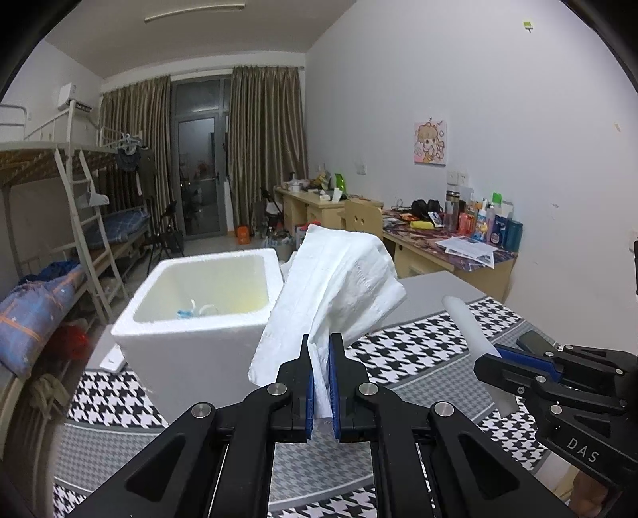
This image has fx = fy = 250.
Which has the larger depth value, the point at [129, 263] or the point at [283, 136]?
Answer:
point at [283, 136]
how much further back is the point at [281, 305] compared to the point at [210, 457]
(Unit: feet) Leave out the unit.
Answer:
0.3
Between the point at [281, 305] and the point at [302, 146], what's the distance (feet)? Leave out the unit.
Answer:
12.6
